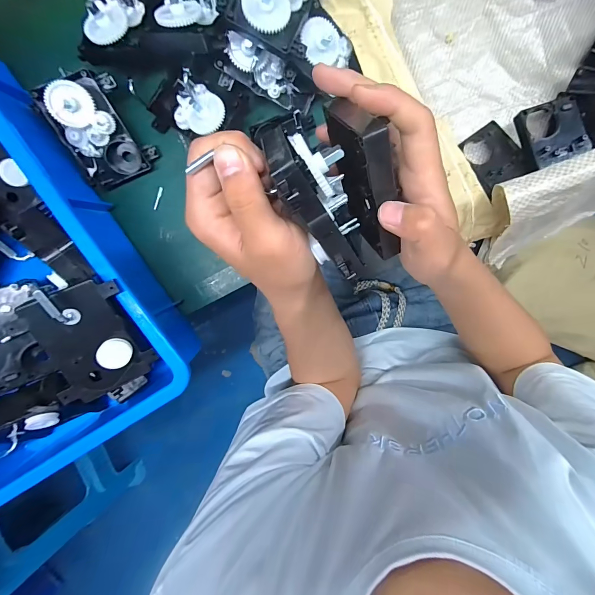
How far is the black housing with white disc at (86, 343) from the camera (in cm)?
28.3
